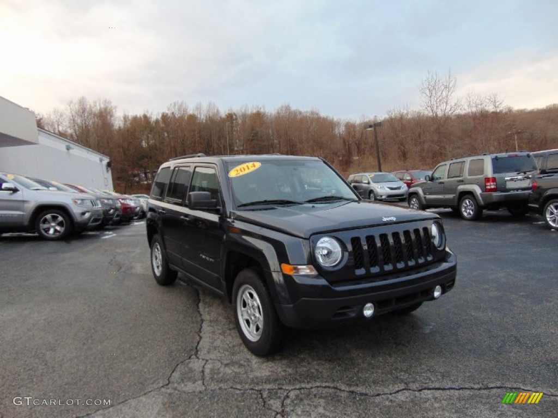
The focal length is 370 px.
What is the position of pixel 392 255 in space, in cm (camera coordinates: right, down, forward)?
(93, 38, 301)

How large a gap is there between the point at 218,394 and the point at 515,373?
2254 mm

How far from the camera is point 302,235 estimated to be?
110 inches

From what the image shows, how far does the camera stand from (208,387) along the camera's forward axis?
2773mm

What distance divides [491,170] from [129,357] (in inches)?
399

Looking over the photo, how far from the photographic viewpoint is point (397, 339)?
3.43 meters

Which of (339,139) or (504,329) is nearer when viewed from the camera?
(504,329)

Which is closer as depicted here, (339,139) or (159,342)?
(159,342)

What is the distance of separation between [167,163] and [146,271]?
82.8 inches

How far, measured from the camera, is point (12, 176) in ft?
32.4

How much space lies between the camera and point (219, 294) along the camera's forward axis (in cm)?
379

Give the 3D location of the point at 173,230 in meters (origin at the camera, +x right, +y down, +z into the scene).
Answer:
(-1.39, 0.28, 4.83)

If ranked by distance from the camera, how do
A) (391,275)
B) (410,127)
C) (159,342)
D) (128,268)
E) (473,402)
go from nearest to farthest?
1. (473,402)
2. (391,275)
3. (159,342)
4. (128,268)
5. (410,127)

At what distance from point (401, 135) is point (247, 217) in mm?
54016

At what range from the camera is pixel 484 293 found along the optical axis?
4668 millimetres

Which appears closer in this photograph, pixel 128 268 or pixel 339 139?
pixel 128 268

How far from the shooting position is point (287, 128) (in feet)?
204

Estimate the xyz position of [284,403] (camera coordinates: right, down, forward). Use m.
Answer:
(0.04, 1.34, 2.54)

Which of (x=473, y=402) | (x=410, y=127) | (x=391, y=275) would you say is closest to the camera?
(x=473, y=402)

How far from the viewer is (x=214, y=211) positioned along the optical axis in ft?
12.5

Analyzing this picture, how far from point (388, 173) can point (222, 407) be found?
19.7m

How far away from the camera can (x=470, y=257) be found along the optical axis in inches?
261

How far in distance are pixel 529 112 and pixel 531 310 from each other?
6317 cm
